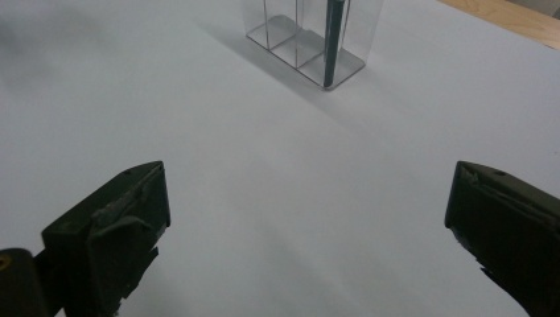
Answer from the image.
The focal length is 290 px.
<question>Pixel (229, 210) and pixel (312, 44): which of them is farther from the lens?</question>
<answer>Pixel (312, 44)</answer>
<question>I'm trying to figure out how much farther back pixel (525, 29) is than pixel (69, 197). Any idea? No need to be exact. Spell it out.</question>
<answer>Twelve centimetres</answer>
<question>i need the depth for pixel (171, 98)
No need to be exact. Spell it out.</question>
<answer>Twenty-seven centimetres</answer>
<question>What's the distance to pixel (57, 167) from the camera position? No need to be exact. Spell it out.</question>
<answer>Twenty-three centimetres</answer>
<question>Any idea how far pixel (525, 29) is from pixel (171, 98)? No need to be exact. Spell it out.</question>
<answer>Forty-one centimetres</answer>
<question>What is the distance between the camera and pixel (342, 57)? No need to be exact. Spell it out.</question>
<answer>Twenty-four centimetres</answer>
